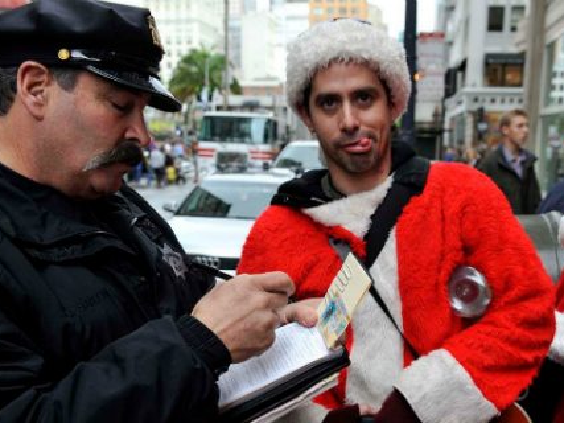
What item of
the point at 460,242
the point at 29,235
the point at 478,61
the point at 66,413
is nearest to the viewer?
the point at 66,413

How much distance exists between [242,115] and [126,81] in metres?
20.4

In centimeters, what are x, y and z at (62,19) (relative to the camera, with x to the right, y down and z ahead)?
(-52, -46, 132)

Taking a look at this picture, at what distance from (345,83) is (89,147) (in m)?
0.80

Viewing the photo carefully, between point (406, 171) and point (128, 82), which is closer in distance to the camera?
point (128, 82)

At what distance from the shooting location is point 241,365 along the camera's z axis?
132 cm

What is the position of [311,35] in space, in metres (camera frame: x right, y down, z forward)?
(0.09, -0.56, 1.73)

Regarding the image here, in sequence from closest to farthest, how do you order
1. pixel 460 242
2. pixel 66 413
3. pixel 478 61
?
pixel 66 413 → pixel 460 242 → pixel 478 61

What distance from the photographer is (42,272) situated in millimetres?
1211

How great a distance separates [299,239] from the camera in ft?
5.61

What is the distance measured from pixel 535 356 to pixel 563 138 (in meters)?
15.6

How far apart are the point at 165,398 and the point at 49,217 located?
20.7 inches

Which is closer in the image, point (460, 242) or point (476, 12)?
point (460, 242)

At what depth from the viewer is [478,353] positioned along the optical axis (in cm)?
141

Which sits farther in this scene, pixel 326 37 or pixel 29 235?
pixel 326 37

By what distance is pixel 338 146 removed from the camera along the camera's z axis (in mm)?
1738

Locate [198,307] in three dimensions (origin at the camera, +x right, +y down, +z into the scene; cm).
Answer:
(-18, 21, 119)

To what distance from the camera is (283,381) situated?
1145 mm

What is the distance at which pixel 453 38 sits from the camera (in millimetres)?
44645

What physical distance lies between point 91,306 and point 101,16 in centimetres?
70

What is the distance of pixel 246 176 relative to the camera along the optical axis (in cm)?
750

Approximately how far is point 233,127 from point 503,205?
20.4 m

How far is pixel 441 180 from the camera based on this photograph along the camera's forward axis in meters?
1.65
